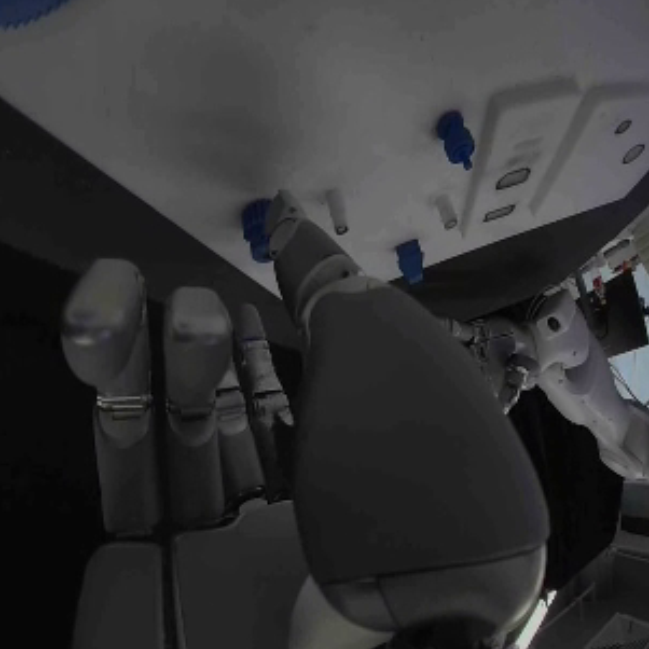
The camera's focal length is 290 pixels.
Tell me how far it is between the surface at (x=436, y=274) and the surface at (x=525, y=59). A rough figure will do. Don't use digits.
nine inches

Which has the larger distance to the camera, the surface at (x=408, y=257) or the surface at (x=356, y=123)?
the surface at (x=408, y=257)

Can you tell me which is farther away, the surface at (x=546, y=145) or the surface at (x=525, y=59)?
the surface at (x=546, y=145)

